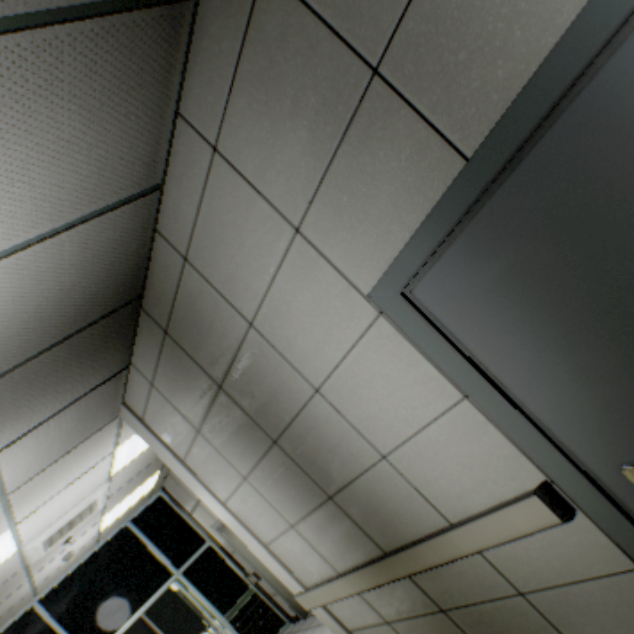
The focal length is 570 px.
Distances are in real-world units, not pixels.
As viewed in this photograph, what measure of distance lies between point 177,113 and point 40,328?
1.33 m

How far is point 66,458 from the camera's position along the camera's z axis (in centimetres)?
514

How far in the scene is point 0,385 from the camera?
329 cm

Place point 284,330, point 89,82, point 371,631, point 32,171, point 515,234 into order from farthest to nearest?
1. point 371,631
2. point 284,330
3. point 32,171
4. point 89,82
5. point 515,234

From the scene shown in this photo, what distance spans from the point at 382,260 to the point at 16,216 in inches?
53.2

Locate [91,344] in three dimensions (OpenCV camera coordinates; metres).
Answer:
(-1.30, 0.16, 3.71)

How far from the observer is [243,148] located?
2.37 metres

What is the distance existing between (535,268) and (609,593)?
1608mm

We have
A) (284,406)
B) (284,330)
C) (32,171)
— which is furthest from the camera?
(284,406)

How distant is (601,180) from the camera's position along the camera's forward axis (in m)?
1.42

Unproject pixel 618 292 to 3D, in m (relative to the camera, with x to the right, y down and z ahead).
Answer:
(0.89, -0.07, 1.55)

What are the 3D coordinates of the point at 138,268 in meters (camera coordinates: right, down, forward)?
(-0.94, -0.27, 3.35)

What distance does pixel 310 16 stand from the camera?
5.94ft

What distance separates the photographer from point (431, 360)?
7.36ft

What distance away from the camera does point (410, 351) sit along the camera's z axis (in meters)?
2.34

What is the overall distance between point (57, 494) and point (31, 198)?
4.29 meters

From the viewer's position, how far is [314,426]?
323 cm

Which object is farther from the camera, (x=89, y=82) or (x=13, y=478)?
(x=13, y=478)

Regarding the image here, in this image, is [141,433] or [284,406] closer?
[284,406]

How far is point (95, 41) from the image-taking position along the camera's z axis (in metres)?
1.92

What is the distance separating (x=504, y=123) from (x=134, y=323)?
2982 mm

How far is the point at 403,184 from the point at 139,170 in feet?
4.19

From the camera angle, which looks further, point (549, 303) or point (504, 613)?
point (504, 613)
